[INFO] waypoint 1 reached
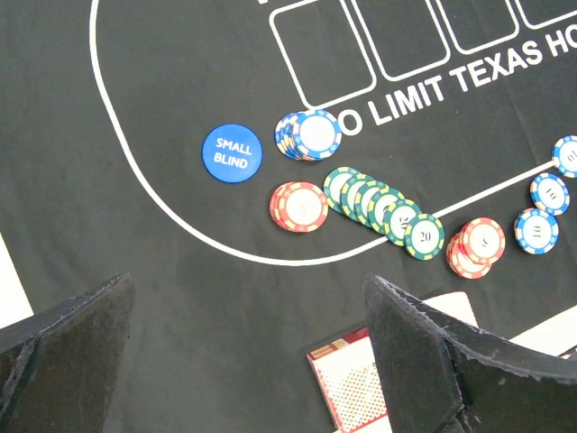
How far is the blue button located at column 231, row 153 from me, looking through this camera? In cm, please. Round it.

31

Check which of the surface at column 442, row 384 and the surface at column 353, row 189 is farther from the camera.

surface at column 353, row 189

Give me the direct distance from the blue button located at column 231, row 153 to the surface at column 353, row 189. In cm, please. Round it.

10

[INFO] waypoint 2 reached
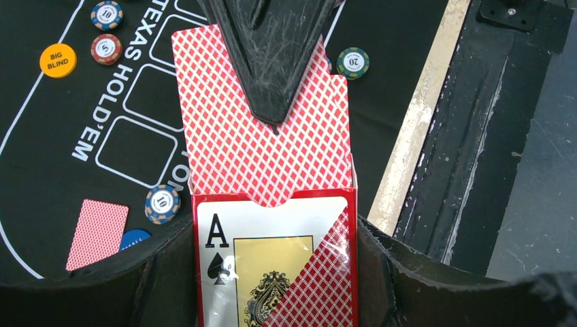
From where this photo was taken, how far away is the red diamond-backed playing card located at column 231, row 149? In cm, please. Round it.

12

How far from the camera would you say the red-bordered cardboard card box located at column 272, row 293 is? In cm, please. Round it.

11

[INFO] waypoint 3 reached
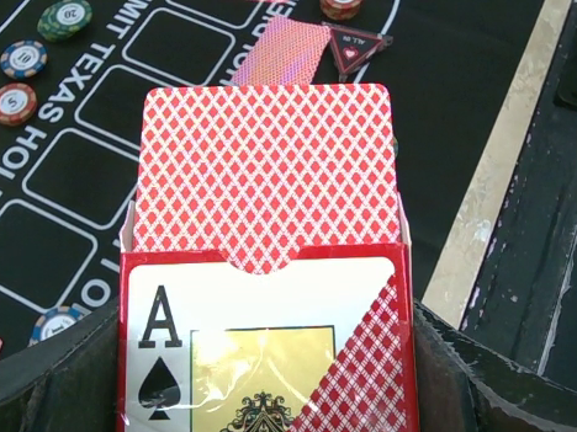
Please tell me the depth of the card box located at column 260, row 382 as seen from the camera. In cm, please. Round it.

11

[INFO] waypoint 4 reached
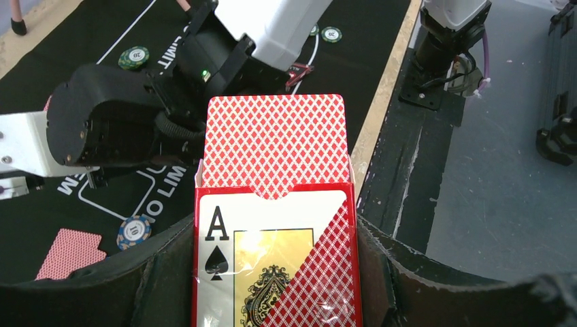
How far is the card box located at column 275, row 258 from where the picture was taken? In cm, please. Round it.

11

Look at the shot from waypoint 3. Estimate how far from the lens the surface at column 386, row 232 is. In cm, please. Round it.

12

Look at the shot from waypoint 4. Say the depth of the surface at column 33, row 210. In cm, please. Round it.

41

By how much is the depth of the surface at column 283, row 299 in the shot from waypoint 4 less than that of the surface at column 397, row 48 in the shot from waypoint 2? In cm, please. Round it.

28

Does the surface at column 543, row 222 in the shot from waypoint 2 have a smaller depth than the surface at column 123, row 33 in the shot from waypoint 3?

yes

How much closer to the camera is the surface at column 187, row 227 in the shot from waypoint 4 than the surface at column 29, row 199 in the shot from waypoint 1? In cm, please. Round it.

17

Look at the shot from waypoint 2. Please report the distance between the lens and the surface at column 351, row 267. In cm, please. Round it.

11

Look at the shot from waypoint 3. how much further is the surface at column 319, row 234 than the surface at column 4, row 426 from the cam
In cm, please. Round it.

5

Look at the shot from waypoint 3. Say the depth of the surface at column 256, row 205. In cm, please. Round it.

12

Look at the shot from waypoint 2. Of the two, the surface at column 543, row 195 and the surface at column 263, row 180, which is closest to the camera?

surface at column 263, row 180

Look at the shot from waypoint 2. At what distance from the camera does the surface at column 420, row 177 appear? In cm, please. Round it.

35

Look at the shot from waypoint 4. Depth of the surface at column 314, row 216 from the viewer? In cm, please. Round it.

11

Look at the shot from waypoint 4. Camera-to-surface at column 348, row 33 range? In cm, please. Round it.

57

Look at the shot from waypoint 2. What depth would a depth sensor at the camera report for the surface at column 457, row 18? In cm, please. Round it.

39

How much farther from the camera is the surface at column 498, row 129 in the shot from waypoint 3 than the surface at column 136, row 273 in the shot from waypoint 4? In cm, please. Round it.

40

